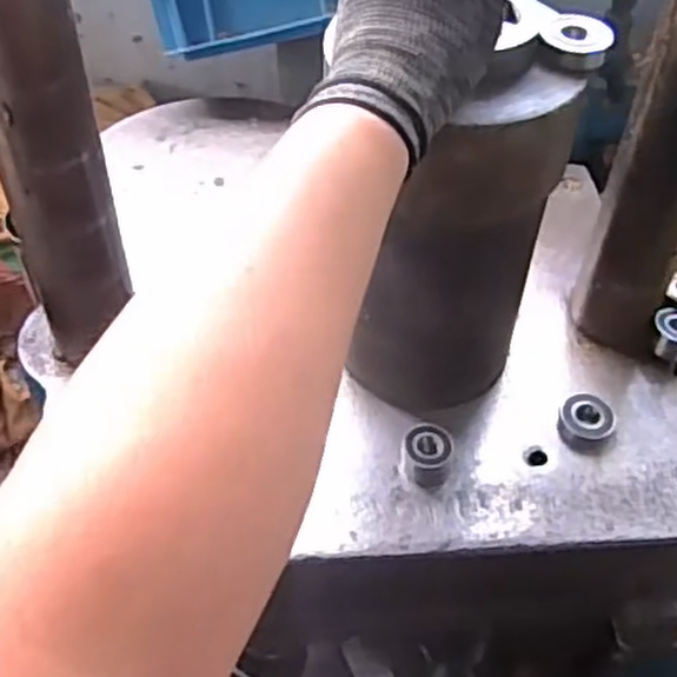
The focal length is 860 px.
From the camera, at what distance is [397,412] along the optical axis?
618 mm

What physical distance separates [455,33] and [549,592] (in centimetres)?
58.9

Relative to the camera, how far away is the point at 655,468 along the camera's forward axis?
60.0 cm

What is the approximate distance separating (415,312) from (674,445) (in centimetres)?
22.0

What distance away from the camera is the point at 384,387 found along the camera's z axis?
614mm

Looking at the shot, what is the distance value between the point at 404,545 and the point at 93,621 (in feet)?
1.18

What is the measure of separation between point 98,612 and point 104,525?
2.1 cm

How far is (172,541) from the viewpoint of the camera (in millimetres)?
237

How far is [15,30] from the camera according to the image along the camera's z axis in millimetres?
440

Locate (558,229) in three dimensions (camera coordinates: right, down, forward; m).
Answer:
(0.192, -0.097, 0.745)

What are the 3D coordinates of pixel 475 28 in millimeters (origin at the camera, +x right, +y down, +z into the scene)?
(61, -138, 374)

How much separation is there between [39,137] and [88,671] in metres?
0.36

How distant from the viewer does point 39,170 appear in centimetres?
51.0

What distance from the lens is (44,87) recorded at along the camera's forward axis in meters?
0.47

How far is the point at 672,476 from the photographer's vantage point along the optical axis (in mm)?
595

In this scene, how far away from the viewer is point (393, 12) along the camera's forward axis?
375 mm

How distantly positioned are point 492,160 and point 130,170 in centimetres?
41.1

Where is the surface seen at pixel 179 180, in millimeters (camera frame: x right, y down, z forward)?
(-142, -142, 762)
